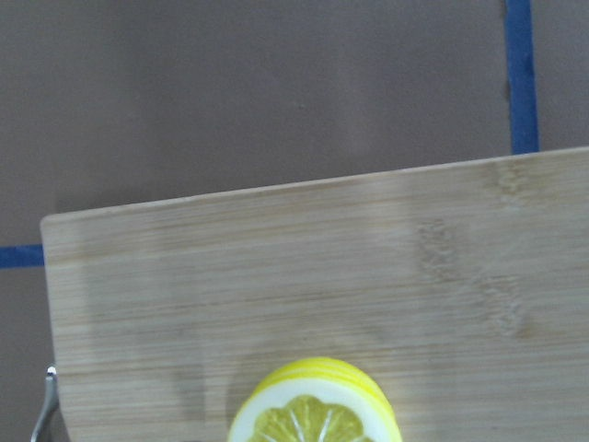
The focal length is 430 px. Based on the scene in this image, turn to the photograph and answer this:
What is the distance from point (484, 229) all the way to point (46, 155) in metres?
0.19

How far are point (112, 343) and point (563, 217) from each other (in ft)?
0.61

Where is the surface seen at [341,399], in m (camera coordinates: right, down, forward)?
(0.016, 0.061, 0.144)

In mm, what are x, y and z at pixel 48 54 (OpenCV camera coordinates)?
(-112, -75, 193)

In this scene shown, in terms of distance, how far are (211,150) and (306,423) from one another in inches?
4.49

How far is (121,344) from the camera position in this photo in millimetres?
180

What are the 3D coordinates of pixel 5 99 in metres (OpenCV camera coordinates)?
(-0.134, -0.055, 0.196)

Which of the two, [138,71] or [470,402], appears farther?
[138,71]

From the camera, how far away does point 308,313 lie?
0.560 ft

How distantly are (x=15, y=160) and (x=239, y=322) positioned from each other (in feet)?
0.42

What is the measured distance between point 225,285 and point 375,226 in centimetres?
6.5

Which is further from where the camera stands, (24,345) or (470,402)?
(24,345)

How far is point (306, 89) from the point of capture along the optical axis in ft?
0.59

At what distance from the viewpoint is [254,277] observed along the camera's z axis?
17.3cm

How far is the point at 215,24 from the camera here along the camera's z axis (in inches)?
7.21

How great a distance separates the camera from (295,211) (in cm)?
17.1

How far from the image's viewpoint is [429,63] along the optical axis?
17.3cm

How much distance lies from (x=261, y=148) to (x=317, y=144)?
2.4cm

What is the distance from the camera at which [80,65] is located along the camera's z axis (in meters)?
0.19

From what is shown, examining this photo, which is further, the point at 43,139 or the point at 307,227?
the point at 43,139

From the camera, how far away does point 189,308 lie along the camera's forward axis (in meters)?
0.18
